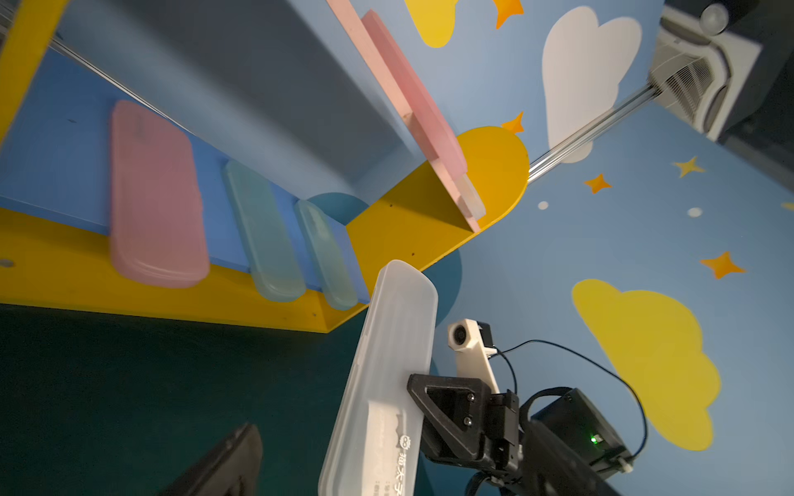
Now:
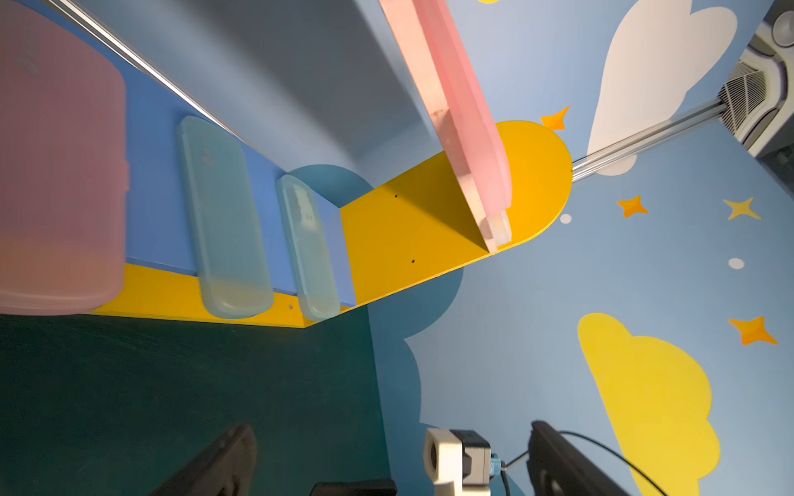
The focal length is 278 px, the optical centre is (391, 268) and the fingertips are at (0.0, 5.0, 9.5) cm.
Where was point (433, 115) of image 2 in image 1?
[404, 118]
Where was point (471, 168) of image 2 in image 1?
[437, 151]
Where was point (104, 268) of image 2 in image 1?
[197, 255]
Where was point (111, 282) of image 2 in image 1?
[202, 264]
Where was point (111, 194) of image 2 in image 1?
[194, 210]
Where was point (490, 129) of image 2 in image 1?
[439, 117]
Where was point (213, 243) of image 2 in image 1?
[259, 245]
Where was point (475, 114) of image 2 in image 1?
[428, 109]
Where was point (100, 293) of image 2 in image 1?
[196, 271]
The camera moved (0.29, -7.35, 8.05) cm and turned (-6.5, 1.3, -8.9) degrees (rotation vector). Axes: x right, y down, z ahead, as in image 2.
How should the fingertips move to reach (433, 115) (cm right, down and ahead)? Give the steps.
Same point in image 1: (404, 118)
Lens distortion: small, but non-square pixels can throw off triangulation
Depth by eye: about 17.0 cm
Right of the camera: about 2.5 cm
Down from the camera: about -8.8 cm
From the fingertips = (right, down, depth) - fingertips = (2.5, -8.8, 17.0) - (0.0, 5.0, 9.5) = (2.5, -13.8, 7.5) cm
Between the fingers? no
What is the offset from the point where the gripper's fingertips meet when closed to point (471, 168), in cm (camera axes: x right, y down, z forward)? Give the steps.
Same point in image 1: (437, 151)
Lens distortion: small, but non-square pixels can throw off triangulation
Depth by eye: about 16.8 cm
Right of the camera: about 4.8 cm
Down from the camera: about -5.7 cm
From the fingertips = (right, down, depth) - fingertips = (4.8, -5.7, 16.8) - (0.0, 5.0, 9.5) = (4.8, -10.7, 7.3) cm
Between the fingers? no
